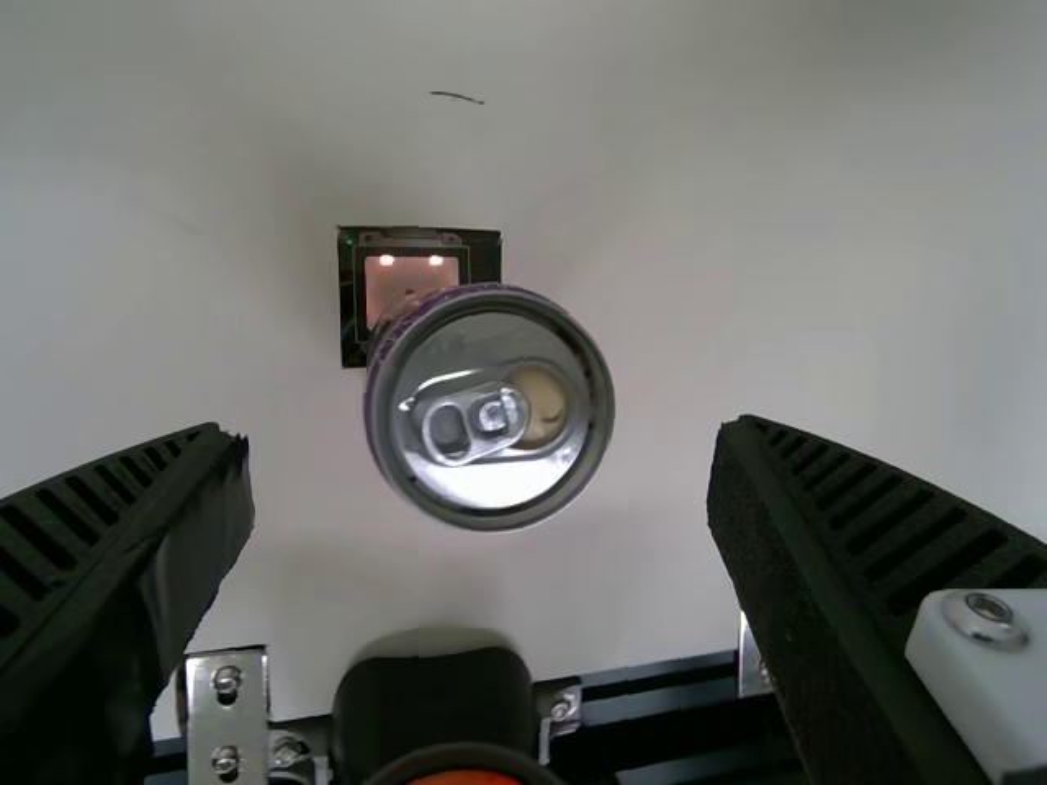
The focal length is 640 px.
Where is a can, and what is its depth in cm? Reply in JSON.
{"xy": [488, 401], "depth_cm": 13.8}
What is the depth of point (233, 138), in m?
0.256
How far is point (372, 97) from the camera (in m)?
0.266
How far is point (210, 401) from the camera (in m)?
0.268
